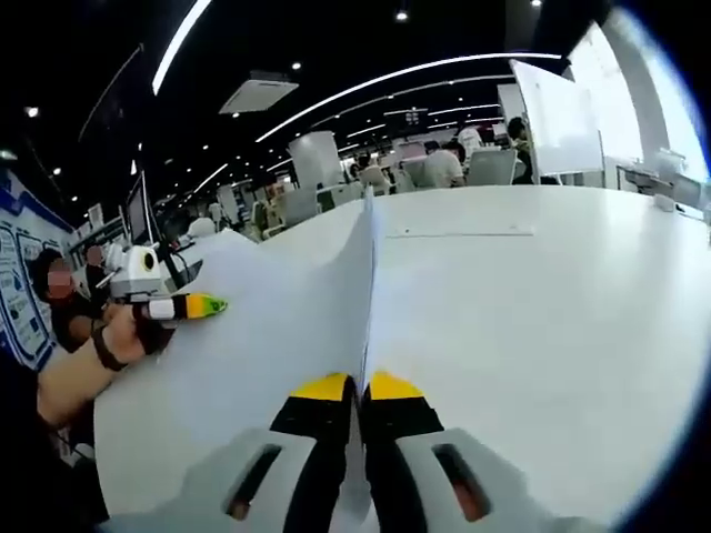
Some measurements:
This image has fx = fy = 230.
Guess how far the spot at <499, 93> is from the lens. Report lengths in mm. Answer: around 3277 mm
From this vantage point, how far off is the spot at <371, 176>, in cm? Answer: around 343.2 cm
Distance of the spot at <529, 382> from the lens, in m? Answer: around 0.104 m
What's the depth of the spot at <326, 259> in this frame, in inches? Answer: around 16.0 in
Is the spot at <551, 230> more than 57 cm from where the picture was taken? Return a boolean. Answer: false
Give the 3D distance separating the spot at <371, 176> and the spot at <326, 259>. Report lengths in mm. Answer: around 3365 mm
